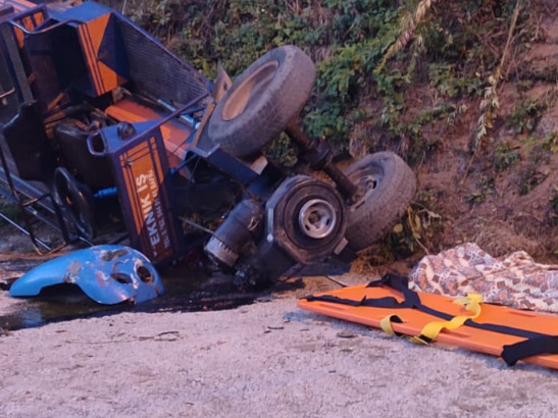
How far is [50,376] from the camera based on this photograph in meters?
4.13

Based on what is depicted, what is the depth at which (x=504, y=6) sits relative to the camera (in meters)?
7.86

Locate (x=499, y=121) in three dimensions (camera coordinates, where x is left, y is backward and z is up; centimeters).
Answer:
(-189, -743, 75)

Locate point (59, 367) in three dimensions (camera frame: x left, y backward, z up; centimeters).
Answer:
(104, -429, -75)

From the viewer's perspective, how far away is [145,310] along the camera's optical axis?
587 centimetres

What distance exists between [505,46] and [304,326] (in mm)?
3812

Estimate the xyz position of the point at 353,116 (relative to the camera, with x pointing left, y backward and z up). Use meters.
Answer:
(-0.70, -8.14, 0.86)

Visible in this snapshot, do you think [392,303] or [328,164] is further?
[328,164]

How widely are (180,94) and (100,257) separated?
66.9 inches

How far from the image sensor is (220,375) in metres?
4.03

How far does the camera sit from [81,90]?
7365mm

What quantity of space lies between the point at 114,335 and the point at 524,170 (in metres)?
3.65

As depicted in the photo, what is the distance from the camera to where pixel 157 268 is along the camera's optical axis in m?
6.75

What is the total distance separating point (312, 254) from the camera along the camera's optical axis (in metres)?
6.03

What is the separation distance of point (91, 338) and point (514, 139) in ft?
13.1

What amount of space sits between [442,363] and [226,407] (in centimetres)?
108

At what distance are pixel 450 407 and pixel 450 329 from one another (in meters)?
0.97

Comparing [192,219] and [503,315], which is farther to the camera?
[192,219]

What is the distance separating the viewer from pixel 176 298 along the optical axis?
6293mm

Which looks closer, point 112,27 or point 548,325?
point 548,325

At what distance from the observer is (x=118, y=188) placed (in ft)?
20.9

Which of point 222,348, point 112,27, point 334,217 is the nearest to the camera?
point 222,348

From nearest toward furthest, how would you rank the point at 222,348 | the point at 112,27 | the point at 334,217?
the point at 222,348, the point at 334,217, the point at 112,27
